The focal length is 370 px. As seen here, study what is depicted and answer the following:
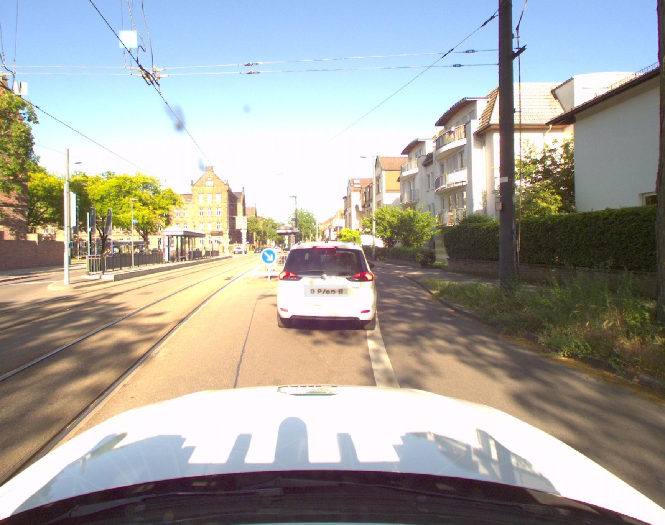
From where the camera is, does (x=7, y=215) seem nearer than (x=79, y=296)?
No

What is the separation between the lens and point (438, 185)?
96.1 feet

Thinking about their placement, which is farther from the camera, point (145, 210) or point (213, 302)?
point (145, 210)

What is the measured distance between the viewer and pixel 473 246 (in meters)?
16.8

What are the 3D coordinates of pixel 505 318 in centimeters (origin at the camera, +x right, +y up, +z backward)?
(298, -95, -685)

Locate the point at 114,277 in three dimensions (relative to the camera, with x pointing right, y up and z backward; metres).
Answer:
(-10.41, -0.70, -16.95)

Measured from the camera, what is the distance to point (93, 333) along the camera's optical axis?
6534mm

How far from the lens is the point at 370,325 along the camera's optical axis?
21.3 feet

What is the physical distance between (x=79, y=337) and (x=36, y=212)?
62159 millimetres

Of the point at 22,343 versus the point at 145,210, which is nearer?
the point at 22,343

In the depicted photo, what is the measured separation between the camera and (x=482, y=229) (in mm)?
16088

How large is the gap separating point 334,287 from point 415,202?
3139cm

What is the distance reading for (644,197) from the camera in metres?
17.8

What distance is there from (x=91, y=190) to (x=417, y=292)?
5315 centimetres

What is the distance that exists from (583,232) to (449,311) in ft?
15.4

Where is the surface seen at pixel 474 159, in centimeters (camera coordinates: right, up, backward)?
(929, 676, -2527)

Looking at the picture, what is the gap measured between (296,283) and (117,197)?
55.5 meters

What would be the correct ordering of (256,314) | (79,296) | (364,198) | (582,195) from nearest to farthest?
(256,314) < (79,296) < (582,195) < (364,198)

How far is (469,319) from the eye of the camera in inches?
318

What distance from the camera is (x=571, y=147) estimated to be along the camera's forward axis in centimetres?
2001

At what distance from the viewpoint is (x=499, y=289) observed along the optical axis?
29.8 feet

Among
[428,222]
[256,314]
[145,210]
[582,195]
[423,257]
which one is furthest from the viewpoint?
[145,210]

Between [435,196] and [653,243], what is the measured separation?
2738 centimetres
